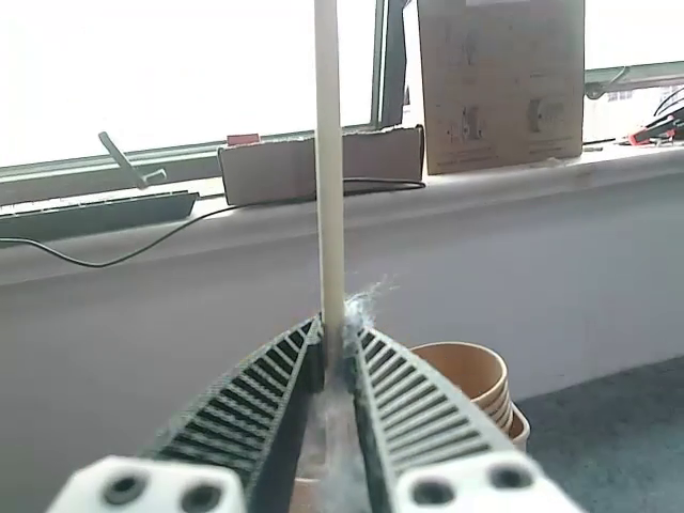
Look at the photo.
Quick one: depth of point <640, 341>? Measure in meters. Roughly is fine.
0.61
Nearer to camera: the cups at <471, 375>, or point <615, 311>?
cups at <471, 375>
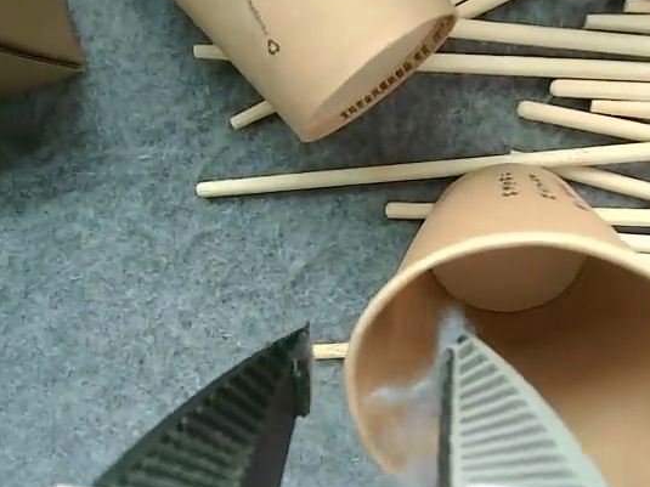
Quick one: depth of point <356, 473>? Measure in meters. Roughly is fine.
0.22
Nearer to camera: point <314, 210>, or point <276, 389>?
point <276, 389>
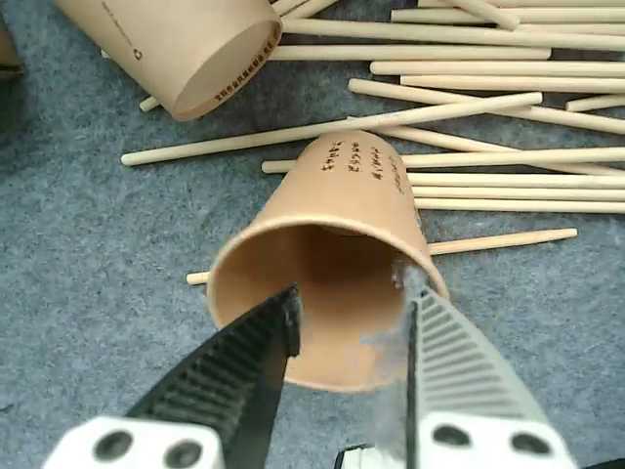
Quick one: depth of point <62, 155>? Measure in meters. Roughly is fine.
0.22
Nearer to camera: point <526, 83>, or point <450, 404>?
point <450, 404>
